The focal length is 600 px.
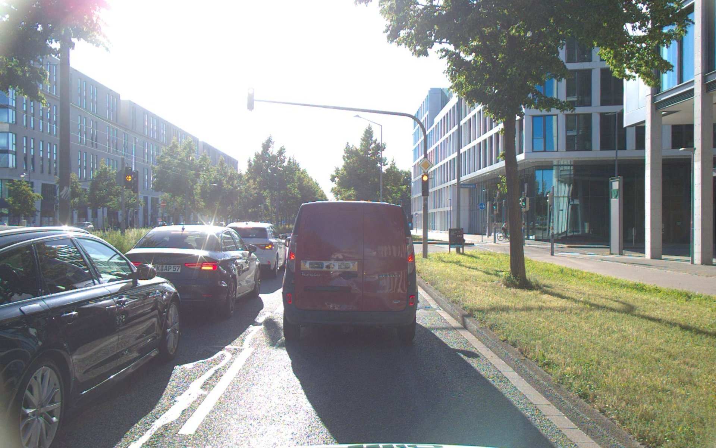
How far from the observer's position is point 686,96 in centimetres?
2634

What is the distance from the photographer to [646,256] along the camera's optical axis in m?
29.4

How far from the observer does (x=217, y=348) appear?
283 inches

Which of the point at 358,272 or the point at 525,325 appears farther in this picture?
the point at 525,325

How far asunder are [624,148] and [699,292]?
36938 mm

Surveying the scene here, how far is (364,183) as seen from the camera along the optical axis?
221ft

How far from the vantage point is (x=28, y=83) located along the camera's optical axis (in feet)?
49.7

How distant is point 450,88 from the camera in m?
15.4

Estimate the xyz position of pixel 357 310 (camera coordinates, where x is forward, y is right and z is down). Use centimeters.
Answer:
(746, -8, 107)

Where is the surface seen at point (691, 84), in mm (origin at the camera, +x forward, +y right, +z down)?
(25819, 14066, -5556)

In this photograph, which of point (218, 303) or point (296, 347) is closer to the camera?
point (296, 347)

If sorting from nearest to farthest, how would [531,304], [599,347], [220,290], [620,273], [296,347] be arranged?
1. [599,347]
2. [296,347]
3. [220,290]
4. [531,304]
5. [620,273]

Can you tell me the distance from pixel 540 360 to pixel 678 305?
239 inches

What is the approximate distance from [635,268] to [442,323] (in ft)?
51.8

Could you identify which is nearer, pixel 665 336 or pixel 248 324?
pixel 665 336

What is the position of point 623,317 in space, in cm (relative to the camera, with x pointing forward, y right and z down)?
(928, 401, 142)

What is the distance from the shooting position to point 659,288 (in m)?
14.9

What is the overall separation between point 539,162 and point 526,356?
4690 centimetres

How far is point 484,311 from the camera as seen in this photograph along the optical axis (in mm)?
9546

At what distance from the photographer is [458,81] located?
49.9 ft

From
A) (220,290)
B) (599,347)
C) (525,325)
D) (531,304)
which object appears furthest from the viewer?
(531,304)

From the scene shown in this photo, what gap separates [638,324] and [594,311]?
1.17 meters

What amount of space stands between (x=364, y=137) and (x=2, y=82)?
54.9m
